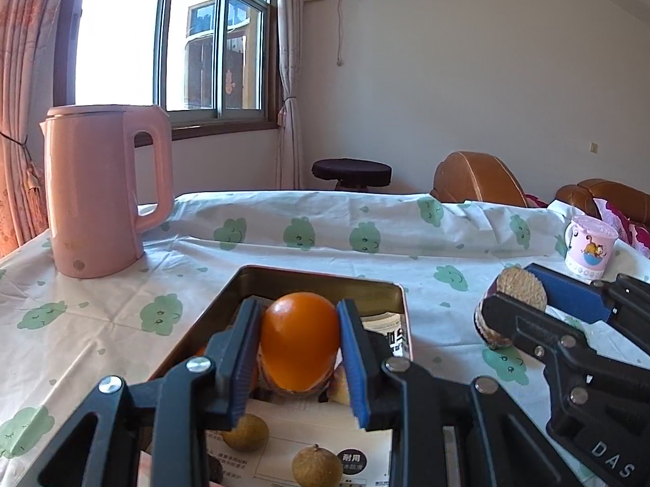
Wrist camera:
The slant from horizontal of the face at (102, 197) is 86 deg.
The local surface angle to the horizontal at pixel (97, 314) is 0 deg.
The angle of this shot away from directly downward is 66 deg.
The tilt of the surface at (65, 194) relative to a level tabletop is 85 deg.
